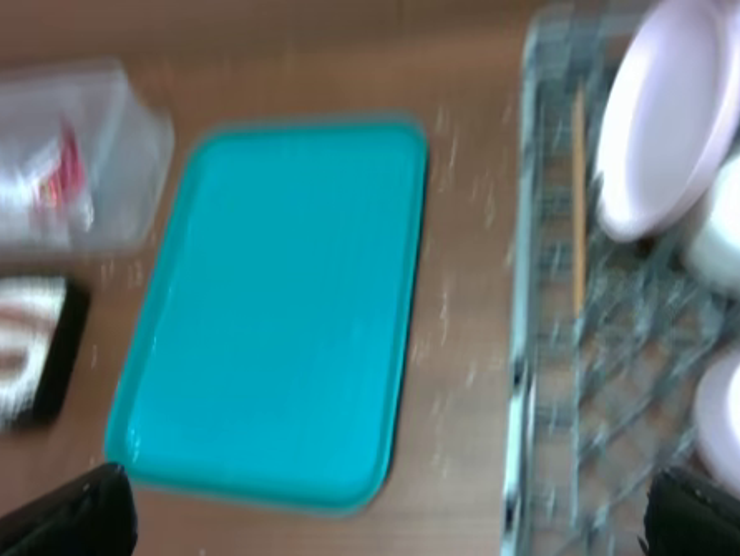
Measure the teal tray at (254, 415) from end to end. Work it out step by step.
Physical size ≈ 43.0 cm
Edge pixels: (240, 501), (295, 125)
Apparent size = √((295 - 240)² + (501 - 125)²) = 380 px
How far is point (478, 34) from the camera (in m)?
0.649
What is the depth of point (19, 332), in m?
0.649
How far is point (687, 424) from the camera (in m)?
0.424
